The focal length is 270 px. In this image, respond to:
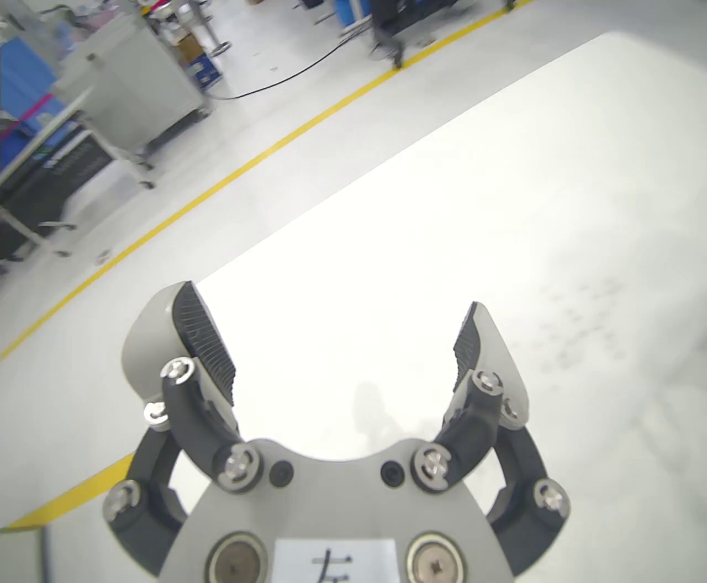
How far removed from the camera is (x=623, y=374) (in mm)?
222

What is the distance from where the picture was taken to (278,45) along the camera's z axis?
109.79 inches

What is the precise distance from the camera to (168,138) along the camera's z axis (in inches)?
100.62

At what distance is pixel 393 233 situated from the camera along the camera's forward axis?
36.0 centimetres

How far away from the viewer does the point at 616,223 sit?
0.275 meters

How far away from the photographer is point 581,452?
0.694 feet

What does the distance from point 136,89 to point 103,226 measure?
4.107 ft

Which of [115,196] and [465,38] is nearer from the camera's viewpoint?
[465,38]

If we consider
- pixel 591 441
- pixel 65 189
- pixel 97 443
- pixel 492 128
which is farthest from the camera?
pixel 65 189

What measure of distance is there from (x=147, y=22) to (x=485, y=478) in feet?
11.121

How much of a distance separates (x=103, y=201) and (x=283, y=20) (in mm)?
3142

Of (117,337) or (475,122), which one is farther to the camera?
(117,337)

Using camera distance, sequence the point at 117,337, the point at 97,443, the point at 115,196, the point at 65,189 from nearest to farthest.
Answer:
the point at 97,443 < the point at 117,337 < the point at 65,189 < the point at 115,196

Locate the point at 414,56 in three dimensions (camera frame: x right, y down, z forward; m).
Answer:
(0.503, -1.678, 1.795)

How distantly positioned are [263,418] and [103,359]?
184.5 cm

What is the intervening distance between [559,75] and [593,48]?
0.350 feet

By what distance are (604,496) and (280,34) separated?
432.5cm

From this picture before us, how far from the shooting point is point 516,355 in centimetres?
25.7

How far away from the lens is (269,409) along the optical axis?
31.3 centimetres

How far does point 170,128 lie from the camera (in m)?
2.659

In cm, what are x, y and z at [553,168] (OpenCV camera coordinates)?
(27.1, -16.0, 32.6)

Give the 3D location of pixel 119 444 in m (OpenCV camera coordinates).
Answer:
(-1.128, 0.766, 1.246)

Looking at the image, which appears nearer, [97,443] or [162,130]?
[97,443]
